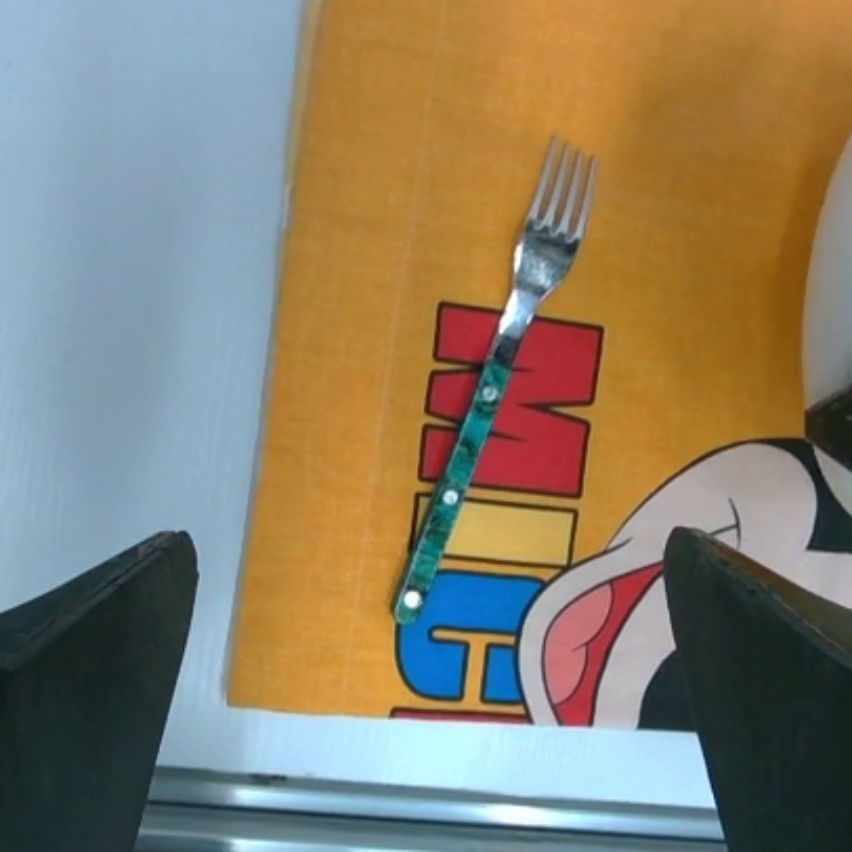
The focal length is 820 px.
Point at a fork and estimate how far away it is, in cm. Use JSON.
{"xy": [563, 200], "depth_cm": 34.5}
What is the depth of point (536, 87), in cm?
34.0
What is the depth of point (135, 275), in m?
0.32
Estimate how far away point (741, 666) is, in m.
0.11
